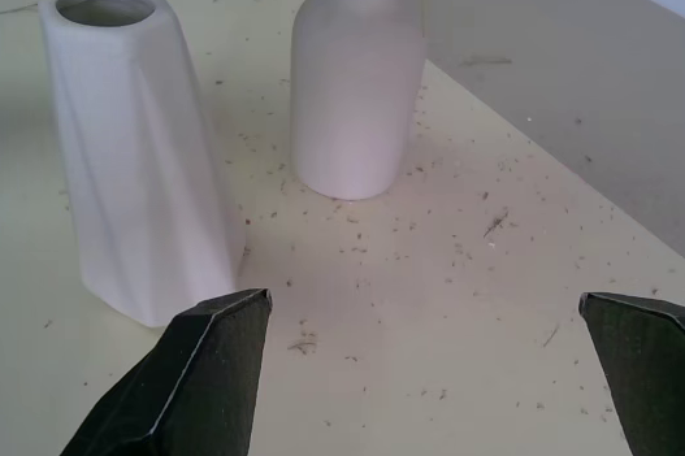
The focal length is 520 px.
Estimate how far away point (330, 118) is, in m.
0.296
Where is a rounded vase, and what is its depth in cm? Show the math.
Position in the image: (356, 73)
Opposite edges: (291, 72), (421, 72)
Span in the image = 421 − 291 = 130 px
Real span ≈ 7.4 cm
Distance from the camera = focal length × real span ÷ span in the image = 520 × 7.4 ÷ 130 = 29.6 cm
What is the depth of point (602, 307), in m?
0.097
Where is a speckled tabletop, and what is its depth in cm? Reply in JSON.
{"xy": [521, 282], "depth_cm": 32.6}
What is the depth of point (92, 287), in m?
0.247
